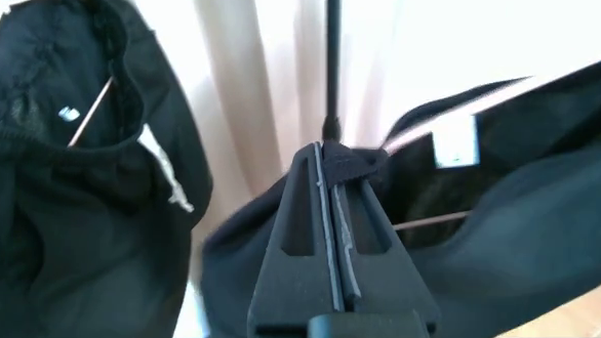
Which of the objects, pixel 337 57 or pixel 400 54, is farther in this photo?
pixel 400 54

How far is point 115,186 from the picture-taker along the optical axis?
36.3 cm

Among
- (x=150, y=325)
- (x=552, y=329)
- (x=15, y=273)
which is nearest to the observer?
(x=15, y=273)

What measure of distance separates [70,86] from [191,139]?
23.8 cm

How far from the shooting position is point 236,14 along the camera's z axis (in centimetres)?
62.1

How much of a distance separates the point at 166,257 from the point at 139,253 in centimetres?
6.0

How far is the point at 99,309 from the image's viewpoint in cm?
34.9

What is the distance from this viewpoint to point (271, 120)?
2.727ft

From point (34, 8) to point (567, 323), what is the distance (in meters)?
1.55

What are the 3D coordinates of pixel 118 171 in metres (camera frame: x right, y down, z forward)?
(-0.201, 0.003, 0.363)

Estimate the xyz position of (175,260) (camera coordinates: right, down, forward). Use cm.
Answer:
(-18.6, 13.7, 49.3)

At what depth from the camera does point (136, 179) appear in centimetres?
39.8

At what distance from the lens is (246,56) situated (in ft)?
2.26

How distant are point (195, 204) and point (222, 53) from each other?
12.30 inches

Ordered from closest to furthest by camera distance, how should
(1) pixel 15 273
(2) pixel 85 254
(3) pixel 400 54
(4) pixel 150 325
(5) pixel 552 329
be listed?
(1) pixel 15 273
(2) pixel 85 254
(4) pixel 150 325
(3) pixel 400 54
(5) pixel 552 329

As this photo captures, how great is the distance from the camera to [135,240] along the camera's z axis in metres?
0.41

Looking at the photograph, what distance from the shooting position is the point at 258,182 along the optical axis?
1038 mm

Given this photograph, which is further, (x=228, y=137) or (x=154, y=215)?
(x=228, y=137)

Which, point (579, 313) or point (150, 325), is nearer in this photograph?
point (150, 325)

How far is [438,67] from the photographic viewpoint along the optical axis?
91.4cm

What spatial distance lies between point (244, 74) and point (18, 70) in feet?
1.48

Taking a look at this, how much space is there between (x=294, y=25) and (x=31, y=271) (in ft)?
1.91

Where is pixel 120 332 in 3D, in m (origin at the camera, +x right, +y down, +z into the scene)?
(-0.208, 0.189, 0.379)
